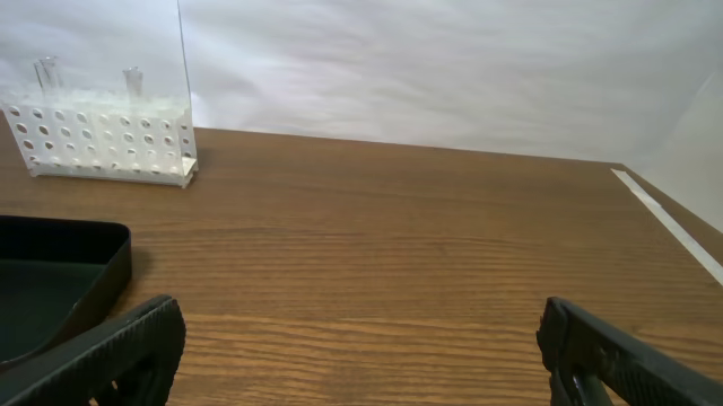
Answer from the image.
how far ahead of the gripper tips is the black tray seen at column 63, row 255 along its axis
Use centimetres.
15.8 cm in the pointing direction.

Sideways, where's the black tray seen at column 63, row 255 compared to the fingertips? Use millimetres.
For the black tray seen at column 63, row 255: 272 mm to the left.

